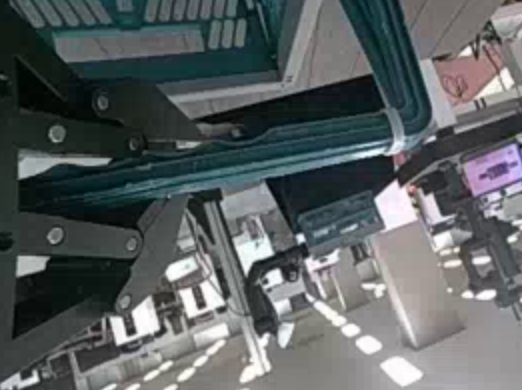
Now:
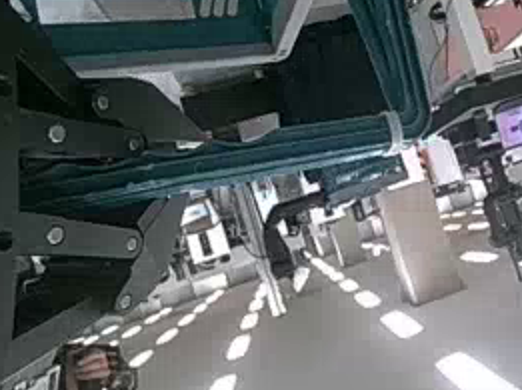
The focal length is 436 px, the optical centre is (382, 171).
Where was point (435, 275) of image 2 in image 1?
[433, 316]
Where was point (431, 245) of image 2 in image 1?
[426, 286]
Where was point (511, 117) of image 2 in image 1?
[478, 165]
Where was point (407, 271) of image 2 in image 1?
[405, 313]
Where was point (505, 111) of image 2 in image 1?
[472, 159]
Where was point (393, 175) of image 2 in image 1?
[372, 224]
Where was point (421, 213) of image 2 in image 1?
[415, 253]
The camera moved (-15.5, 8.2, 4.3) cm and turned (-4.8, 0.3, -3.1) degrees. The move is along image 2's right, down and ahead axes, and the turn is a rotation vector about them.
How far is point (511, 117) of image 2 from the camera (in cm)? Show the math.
Match in image 1: (478, 165)
Lens distortion: small
Corrected for the turn = (478, 165) rotated by (4.8, -0.3, 3.1) degrees = (477, 134)
Parallax in x = 477 - 511 = -34 px
Pixels from centre = 477 - 382 = 95 px
Depth = (focal length × move right - pixels from centre × move ahead) / parallax = (436 × (-15.5) - 95 × 4.3) / (-34) = (-6758 - 408.5) / (-34) = -7166.5 / (-34) = 210.8 cm
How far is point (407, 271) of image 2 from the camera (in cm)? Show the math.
Match in image 1: (405, 313)
Lens distortion: small
Corrected for the turn = (405, 313) rotated by (4.8, -0.3, 3.1) degrees = (396, 275)
Parallax in x = 396 - 407 = -11 px
Pixels from centre = 396 - 382 = 14 px
Depth = (focal length × move right - pixels from centre × move ahead) / parallax = (436 × (-15.5) - 14 × 4.3) / (-11) = (-6758 - 60.2) / (-11) = -6818.2 / (-11) = 619.8 cm
